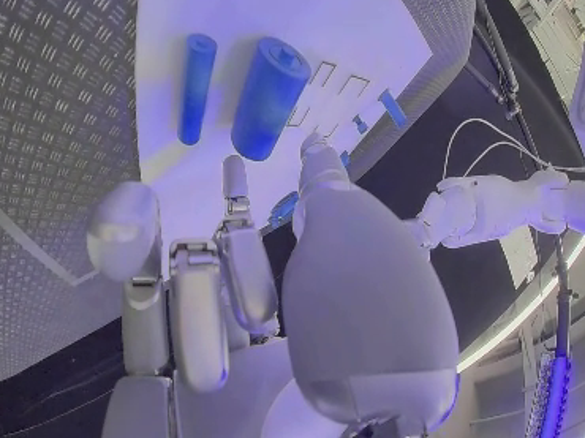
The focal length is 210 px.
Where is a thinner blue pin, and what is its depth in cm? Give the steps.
Position in the image: (198, 86)
Endpoints: (192, 145), (202, 35)
Size in pixels = √((202 − 192)² + (145 − 35)²) = 110 px
Real size ≈ 5.0 cm
Depth = focal length × real size ÷ size in pixels = 210 × 5.0 ÷ 110 = 9.5 cm
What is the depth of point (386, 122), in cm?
40.5
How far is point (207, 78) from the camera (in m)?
0.087
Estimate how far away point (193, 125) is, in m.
0.104
